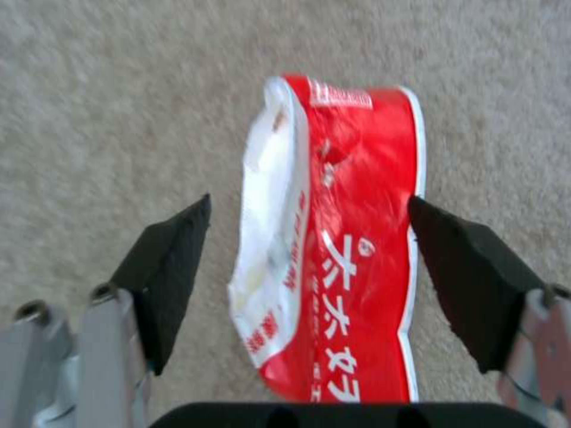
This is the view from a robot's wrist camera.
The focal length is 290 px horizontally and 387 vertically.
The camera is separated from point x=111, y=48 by 7.8in.
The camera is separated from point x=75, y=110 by 7.6in.
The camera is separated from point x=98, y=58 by 7.8in.
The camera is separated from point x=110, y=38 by 7.8in.
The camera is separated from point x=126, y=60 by 7.8in.
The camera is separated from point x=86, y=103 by 7.6in.
